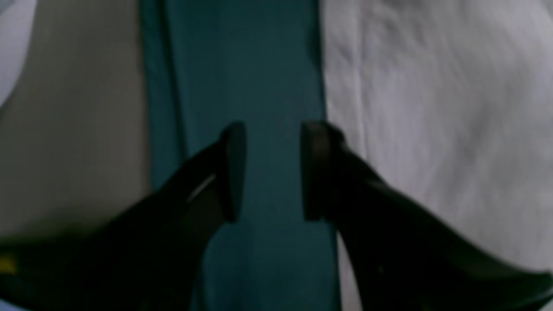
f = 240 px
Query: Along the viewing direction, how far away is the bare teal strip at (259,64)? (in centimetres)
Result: 19.3 centimetres
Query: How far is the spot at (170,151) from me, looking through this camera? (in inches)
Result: 7.3 inches
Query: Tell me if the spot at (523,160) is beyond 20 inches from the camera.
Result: No
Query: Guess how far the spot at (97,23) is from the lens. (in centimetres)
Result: 18.0 centimetres
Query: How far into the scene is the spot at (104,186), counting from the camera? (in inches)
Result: 7.1 inches
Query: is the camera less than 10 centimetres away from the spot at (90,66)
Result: No
